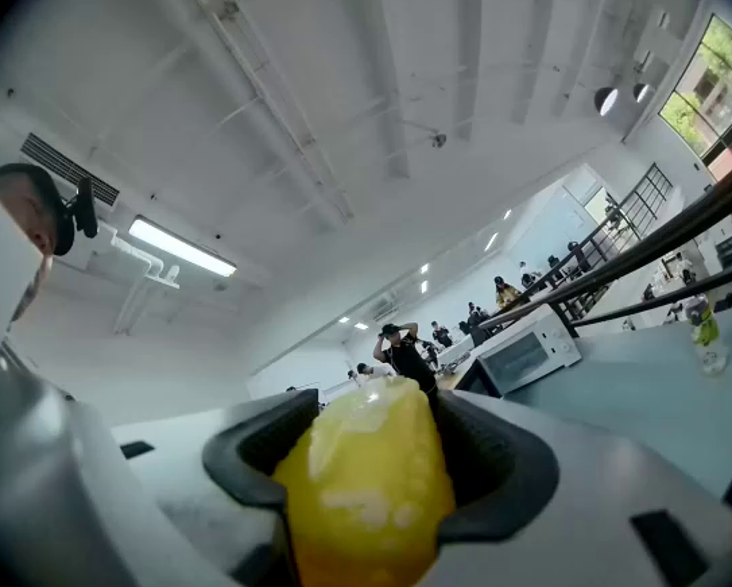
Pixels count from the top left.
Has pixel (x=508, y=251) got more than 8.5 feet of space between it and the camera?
yes

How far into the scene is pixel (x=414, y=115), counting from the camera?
7.0 feet

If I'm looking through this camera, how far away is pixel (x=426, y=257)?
8.6 feet

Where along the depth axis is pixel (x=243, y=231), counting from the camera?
7.4 feet

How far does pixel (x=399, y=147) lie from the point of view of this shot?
7.8 feet

